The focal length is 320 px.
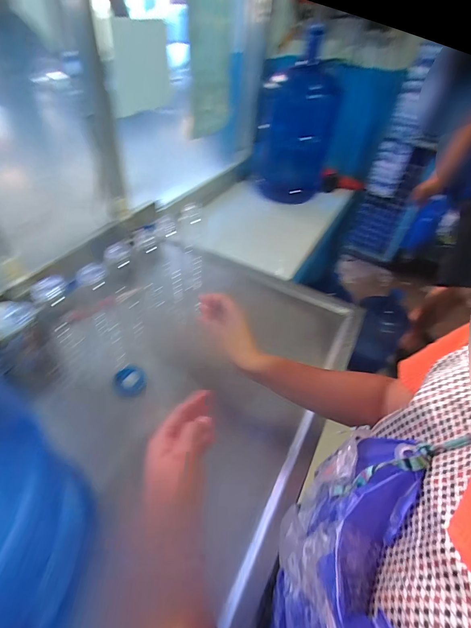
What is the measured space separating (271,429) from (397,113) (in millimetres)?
1783

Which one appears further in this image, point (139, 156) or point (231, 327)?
point (139, 156)

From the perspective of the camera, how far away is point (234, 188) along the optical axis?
1206 mm

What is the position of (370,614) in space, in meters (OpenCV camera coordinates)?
(0.081, 0.179, 0.190)

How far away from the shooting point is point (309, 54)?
91.8 cm

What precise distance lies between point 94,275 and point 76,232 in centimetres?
32.8

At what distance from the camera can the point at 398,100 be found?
5.013 feet

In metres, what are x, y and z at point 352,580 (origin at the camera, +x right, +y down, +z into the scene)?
(0.072, 0.163, 0.195)

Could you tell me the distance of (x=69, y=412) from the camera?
58.1 centimetres

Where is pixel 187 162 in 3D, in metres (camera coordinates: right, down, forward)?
(-0.156, -0.498, 1.045)

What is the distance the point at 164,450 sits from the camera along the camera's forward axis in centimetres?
27.3

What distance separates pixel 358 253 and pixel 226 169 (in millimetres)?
1486

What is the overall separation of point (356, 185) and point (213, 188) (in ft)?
2.126

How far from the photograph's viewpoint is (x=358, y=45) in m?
1.085

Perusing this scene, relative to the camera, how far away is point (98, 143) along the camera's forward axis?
29.58 inches

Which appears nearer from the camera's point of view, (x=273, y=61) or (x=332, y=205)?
(x=273, y=61)

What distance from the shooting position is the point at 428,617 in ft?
0.527

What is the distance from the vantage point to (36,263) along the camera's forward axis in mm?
726

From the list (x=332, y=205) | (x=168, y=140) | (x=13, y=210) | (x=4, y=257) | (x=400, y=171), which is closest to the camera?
(x=4, y=257)

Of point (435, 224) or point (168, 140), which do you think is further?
point (435, 224)

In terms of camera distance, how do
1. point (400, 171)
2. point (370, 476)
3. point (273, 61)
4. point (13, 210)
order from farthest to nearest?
point (400, 171) > point (273, 61) > point (13, 210) > point (370, 476)

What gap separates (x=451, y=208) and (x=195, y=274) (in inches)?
79.27

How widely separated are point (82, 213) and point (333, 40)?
1000mm
